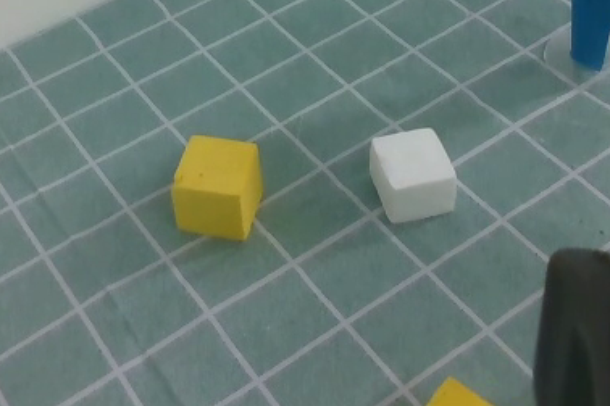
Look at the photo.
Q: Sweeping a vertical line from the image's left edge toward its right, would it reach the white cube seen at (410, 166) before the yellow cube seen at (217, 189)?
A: No.
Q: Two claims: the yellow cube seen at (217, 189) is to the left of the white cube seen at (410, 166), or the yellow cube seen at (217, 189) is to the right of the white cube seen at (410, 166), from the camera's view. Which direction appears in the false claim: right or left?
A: Right.
